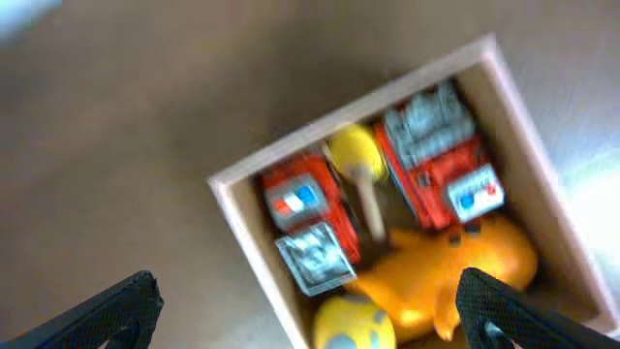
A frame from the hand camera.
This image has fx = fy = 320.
Can you tell me the distance from the gripper's fingers to the yellow ball at <352, 321>? Use millimeters. Roughly is fine.
~142 millimetres
